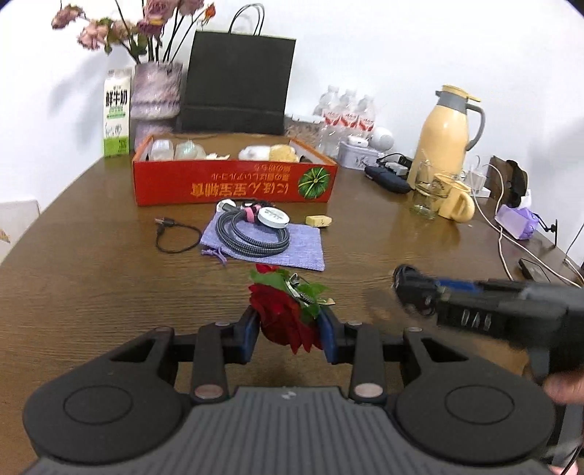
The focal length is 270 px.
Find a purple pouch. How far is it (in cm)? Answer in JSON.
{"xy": [306, 248], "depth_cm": 32.5}
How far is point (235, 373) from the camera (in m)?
0.179
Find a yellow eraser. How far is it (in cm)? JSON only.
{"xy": [318, 220], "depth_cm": 37.6}
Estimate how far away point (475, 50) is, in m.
0.688
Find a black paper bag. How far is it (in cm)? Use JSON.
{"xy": [237, 83], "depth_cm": 56.2}
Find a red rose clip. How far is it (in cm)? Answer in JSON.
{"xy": [282, 316], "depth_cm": 12.9}
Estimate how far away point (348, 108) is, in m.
0.738
